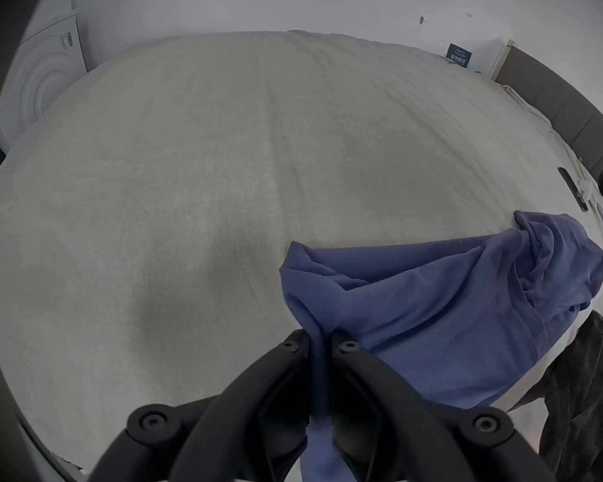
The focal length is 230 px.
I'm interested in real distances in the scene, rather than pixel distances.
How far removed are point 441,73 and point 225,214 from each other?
2.744ft

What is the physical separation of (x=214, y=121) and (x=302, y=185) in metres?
0.145

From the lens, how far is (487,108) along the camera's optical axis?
41.9 cm

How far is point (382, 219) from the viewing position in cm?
18.6

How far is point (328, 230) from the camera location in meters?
0.175

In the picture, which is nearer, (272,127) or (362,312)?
(362,312)

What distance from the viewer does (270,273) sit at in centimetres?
15.4

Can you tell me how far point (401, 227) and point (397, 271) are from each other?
0.163 feet

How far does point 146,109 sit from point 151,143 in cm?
10.7

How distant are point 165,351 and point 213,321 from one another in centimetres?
4.0

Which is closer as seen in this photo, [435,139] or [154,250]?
[154,250]

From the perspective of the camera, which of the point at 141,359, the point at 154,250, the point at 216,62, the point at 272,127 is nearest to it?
the point at 141,359

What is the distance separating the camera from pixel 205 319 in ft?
0.442

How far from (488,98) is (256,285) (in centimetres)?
90.3

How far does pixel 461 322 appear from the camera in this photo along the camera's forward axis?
137mm

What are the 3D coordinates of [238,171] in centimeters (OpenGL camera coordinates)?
(-5.8, 6.2, -19.6)

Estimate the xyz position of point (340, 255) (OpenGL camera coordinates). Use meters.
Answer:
(0.027, -0.010, -0.154)

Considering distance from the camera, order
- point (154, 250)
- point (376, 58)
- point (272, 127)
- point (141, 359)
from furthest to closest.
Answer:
1. point (376, 58)
2. point (272, 127)
3. point (154, 250)
4. point (141, 359)

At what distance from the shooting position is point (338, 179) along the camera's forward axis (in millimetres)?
203

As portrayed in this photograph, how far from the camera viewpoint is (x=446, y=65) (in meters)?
0.633

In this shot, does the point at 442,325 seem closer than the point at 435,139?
Yes

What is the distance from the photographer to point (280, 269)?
0.148m

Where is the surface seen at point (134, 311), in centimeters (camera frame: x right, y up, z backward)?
(-11.9, -5.0, -12.9)
